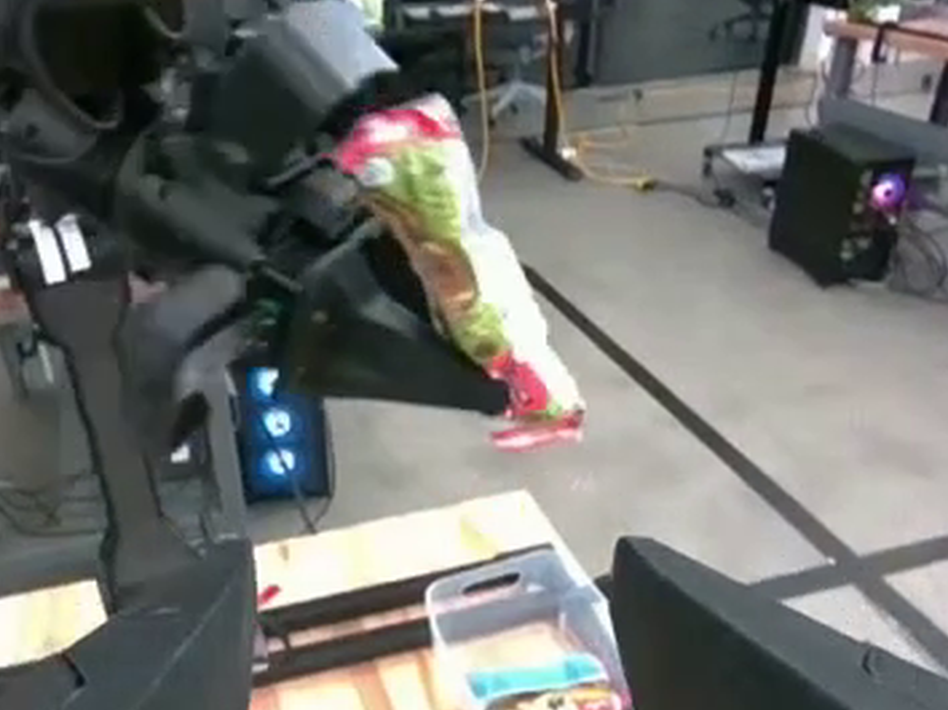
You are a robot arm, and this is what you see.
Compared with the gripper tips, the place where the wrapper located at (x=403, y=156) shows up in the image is higher.
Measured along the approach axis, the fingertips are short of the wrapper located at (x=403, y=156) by 0.168m.
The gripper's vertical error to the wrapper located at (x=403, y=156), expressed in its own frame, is 0.042m up.
